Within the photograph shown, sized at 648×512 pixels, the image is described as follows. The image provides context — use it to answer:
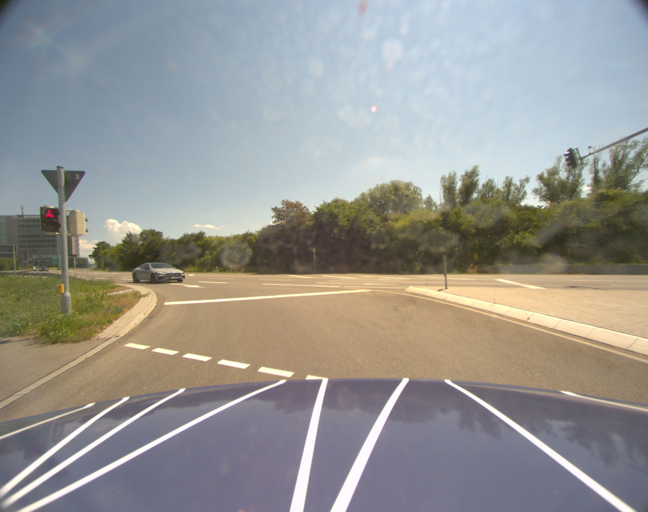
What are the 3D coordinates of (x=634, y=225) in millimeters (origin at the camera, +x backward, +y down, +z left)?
(-21114, -2695, -27756)

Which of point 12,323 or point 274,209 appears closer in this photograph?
point 12,323

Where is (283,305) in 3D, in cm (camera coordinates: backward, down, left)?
(-791, 166, 135)

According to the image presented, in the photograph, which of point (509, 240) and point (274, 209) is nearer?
point (509, 240)

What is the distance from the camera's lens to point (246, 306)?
26.3ft

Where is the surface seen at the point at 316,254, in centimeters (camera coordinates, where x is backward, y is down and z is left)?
(-3090, -14, 105)

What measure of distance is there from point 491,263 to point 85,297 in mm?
30470

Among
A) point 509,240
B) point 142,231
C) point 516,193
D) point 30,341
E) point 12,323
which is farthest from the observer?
point 142,231

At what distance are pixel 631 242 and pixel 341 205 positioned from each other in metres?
28.3

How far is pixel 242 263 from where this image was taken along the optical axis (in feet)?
129

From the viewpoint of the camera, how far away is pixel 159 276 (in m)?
15.7

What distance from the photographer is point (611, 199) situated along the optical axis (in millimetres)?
23827

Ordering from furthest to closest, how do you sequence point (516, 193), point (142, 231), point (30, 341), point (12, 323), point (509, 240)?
point (142, 231) → point (516, 193) → point (509, 240) → point (12, 323) → point (30, 341)

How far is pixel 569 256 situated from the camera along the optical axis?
2240 cm

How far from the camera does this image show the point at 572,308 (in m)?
5.92

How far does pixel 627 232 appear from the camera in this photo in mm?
20761

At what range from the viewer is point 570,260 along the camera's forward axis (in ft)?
70.8

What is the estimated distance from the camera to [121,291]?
451 inches

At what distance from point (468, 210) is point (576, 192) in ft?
48.5

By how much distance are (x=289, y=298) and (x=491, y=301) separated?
674 centimetres

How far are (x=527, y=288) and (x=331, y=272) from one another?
2199 centimetres

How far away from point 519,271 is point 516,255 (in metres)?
2.26
